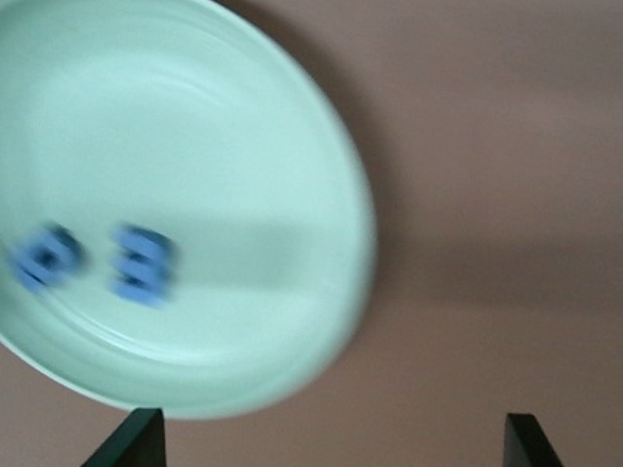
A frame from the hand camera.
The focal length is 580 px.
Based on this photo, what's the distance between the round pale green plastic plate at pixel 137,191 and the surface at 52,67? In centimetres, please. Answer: 6.1
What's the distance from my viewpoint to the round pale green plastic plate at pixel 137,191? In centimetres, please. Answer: 26.8
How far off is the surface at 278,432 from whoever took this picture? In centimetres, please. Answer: 31.8
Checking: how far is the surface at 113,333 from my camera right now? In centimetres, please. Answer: 30.2
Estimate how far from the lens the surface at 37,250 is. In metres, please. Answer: 0.285
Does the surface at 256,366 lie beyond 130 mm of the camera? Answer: Yes
